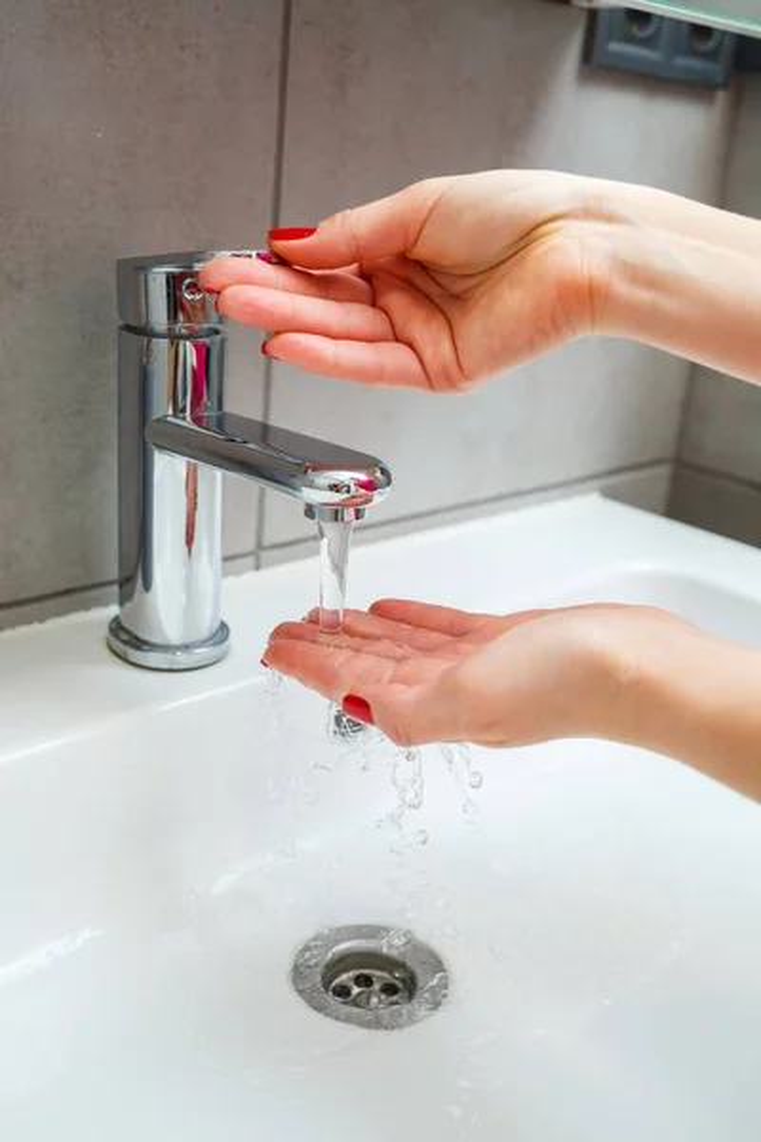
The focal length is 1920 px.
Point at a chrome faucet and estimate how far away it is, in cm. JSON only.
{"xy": [193, 465], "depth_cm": 75.3}
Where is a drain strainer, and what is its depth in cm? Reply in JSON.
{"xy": [370, 977], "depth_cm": 75.4}
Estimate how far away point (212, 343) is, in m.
0.744
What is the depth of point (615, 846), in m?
0.828
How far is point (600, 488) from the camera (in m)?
1.080
